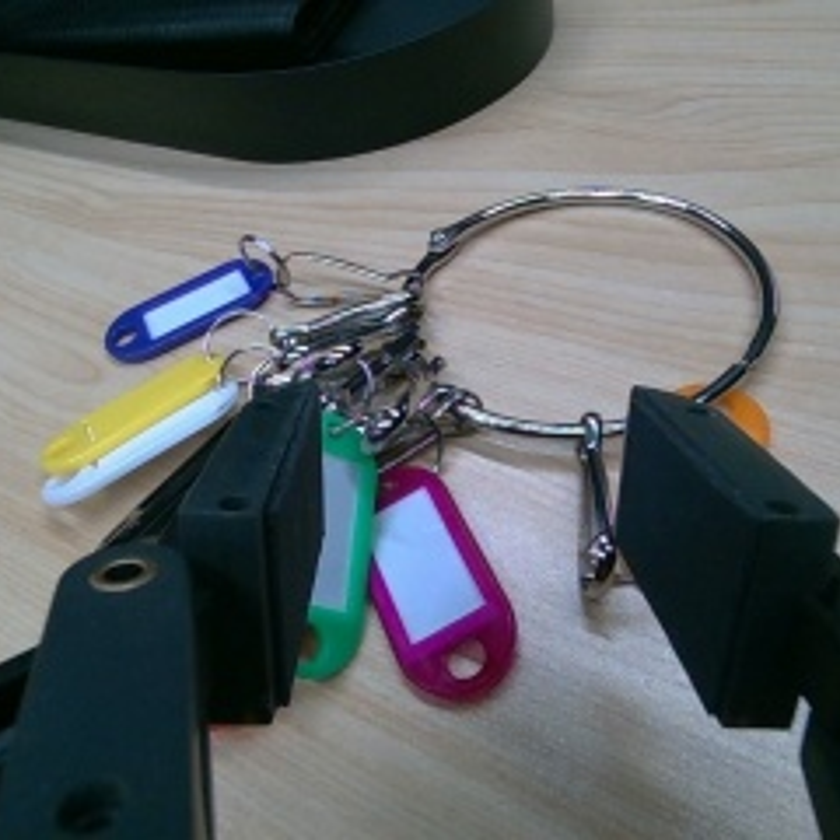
The estimate for the length of the magenta tag seen at [446, 614] is 44 mm.
The physical width of the magenta tag seen at [446, 614] comes out to 21 mm.
Comparing the yellow tag seen at [162, 393] and the green tag seen at [337, 600], the more distant object is the yellow tag.
A string stretched from the yellow tag seen at [162, 393] to the green tag seen at [337, 600] would measure 72 mm.
